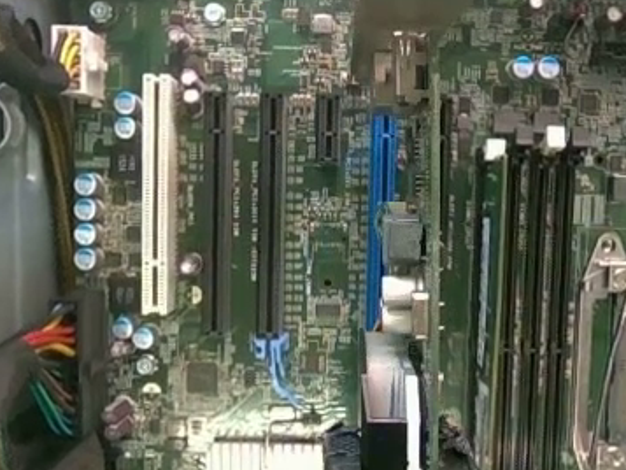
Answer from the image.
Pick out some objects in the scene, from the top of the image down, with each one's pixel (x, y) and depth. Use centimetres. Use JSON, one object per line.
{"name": "blue silver capacitor", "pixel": [547, 67], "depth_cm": 25.1}
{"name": "blue silver capacitor", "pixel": [523, 67], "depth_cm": 25.1}
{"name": "blue silver capacitor", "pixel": [125, 102], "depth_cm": 24.9}
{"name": "white expansion slot", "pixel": [158, 120], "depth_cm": 24.6}
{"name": "blue silver capacitor", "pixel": [125, 127], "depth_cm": 24.9}
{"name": "blue expansion slot", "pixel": [383, 128], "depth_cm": 25.5}
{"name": "black memory slot", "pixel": [218, 155], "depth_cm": 25.5}
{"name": "black memory slot", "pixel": [270, 181], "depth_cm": 25.9}
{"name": "blue silver capacitor", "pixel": [88, 185], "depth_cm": 24.9}
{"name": "blue silver capacitor", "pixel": [85, 209], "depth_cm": 24.9}
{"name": "blue silver capacitor", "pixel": [86, 234], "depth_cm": 25.0}
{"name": "blue silver capacitor", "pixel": [86, 258], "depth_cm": 25.1}
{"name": "blue silver capacitor", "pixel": [123, 327], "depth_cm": 25.4}
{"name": "blue silver capacitor", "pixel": [144, 339], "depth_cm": 25.5}
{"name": "multicolored cable bundle", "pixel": [51, 386], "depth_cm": 22.7}

